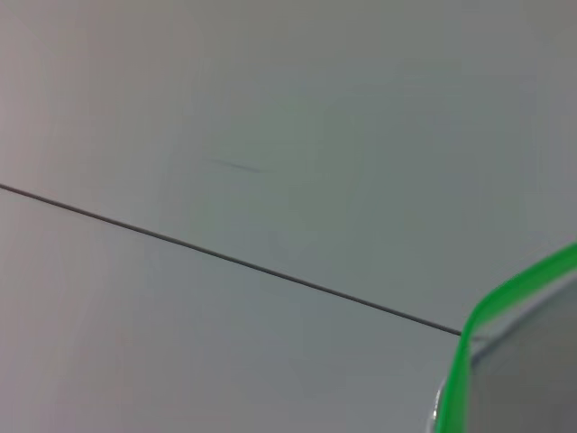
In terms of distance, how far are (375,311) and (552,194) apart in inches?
6.89

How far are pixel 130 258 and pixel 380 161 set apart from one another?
231 mm

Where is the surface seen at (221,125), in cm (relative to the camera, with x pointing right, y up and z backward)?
(-5.6, 8.5, -49.9)

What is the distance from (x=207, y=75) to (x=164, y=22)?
0.076m

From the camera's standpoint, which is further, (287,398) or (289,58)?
(289,58)

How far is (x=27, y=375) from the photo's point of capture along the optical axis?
434mm

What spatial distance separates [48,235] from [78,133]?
9.9cm

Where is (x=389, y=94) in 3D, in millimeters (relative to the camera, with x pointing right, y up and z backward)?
(95, 111, -490)

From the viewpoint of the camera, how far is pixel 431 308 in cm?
44.3

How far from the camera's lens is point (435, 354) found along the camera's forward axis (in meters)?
0.433

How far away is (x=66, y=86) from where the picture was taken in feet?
1.722

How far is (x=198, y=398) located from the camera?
1.399 ft

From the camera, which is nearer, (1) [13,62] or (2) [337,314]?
(2) [337,314]

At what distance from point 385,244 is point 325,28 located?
21.5 cm

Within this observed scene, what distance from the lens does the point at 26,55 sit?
0.538 m

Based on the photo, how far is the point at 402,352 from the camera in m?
0.435

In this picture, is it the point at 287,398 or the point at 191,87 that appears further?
the point at 191,87

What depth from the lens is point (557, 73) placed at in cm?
48.1

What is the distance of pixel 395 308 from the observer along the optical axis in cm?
44.5

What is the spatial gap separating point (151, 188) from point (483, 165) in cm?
28.8

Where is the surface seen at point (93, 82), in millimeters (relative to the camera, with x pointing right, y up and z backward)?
(-179, 129, -524)
